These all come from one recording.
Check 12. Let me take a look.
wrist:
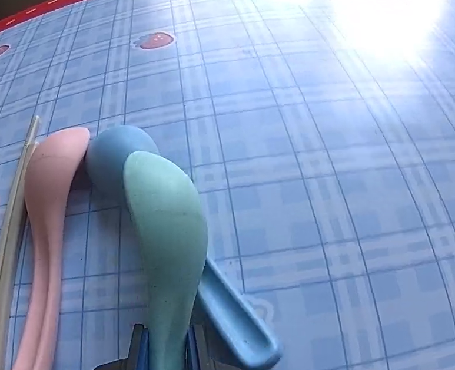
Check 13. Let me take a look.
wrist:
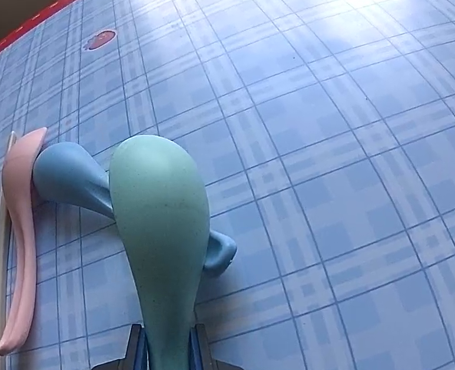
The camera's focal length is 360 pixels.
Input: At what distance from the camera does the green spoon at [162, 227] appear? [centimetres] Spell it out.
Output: Eleven centimetres.
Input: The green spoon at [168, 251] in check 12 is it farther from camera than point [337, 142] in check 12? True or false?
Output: False.
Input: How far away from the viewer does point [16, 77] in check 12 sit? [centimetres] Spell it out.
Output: Twenty-six centimetres.
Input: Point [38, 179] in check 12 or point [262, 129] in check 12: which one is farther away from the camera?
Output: Point [262, 129] in check 12.
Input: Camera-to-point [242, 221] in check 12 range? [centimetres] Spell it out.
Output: Fifteen centimetres.
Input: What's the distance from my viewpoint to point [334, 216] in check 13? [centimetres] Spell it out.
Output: Fourteen centimetres.
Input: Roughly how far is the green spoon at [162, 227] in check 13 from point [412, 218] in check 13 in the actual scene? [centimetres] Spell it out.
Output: Nine centimetres.
